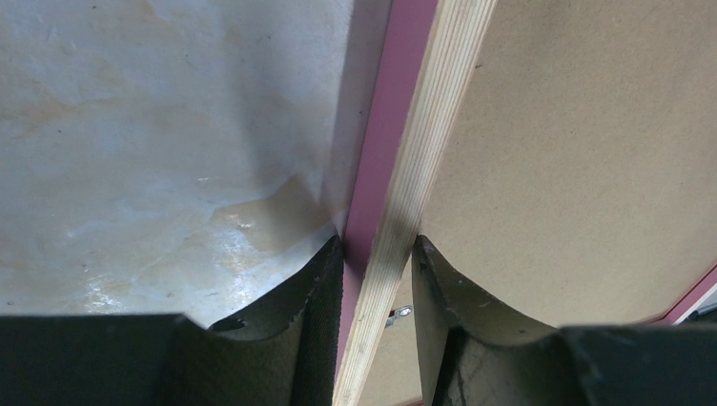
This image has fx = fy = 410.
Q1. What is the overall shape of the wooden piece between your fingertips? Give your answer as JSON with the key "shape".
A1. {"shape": "long, straight bar"}

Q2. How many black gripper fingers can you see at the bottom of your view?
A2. There are two black gripper fingers.

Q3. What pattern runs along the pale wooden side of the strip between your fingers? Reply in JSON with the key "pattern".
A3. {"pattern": "lengthwise stripes"}

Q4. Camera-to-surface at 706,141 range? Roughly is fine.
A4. 20 cm

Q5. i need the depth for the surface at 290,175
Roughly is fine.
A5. 12 cm

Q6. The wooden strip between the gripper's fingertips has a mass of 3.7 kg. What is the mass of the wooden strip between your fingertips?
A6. 3.7 kg

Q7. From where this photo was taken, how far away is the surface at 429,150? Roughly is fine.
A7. 12 cm

